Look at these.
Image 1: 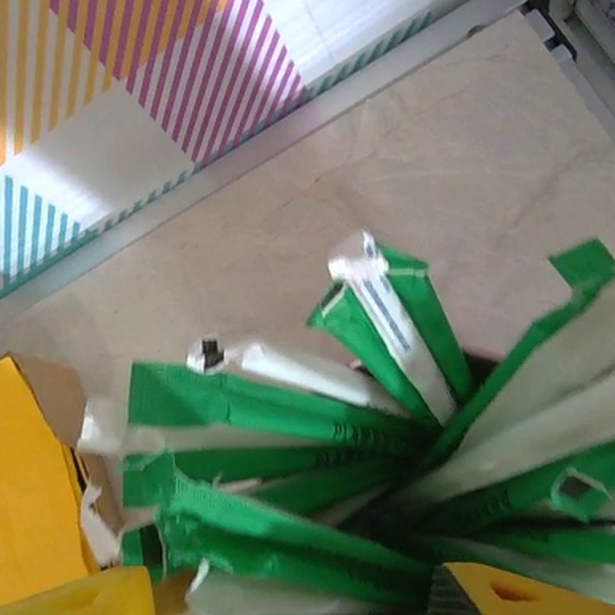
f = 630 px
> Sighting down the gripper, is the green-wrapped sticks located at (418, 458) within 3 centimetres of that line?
no
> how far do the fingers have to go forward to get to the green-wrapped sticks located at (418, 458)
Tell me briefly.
Something like 11.9 centimetres.
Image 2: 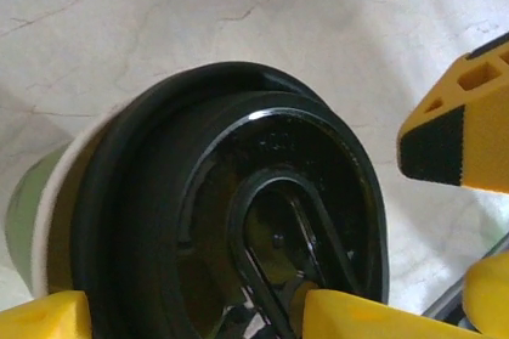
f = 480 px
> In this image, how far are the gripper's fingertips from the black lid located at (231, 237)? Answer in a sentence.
I'd put it at 1.8 centimetres.
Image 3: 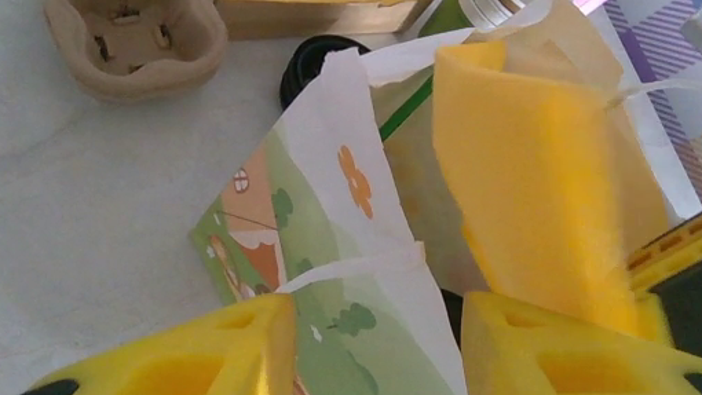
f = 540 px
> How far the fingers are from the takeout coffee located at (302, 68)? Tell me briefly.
About 34.4 centimetres.
